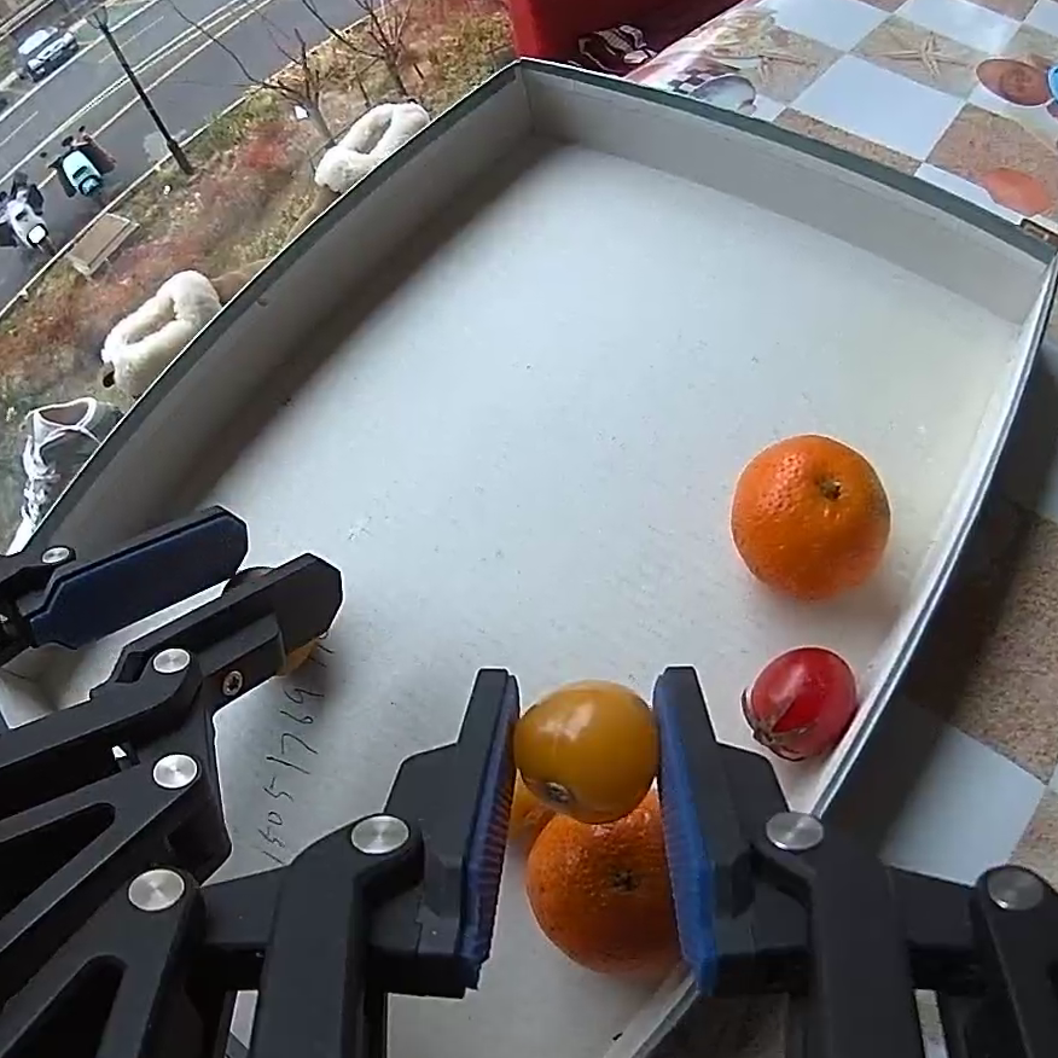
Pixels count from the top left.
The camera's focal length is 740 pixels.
Carrying the small orange fruit @ (811, 503) to the tray @ (501, 388) means a horizontal move to the left in the frame.
The horizontal direction the tray @ (501, 388) must move in the image to reach the red fruit @ (803, 698) is right.
the tray @ (501, 388) is the destination; in depth from the camera, the red fruit @ (803, 698) goes farther
Toward the small orange fruit @ (811, 503), the red fruit @ (803, 698) must move in the image in this vertical direction: up.
Looking at the image, the red fruit @ (803, 698) is positioned relative to the tray @ (501, 388) in this vertical direction: down.
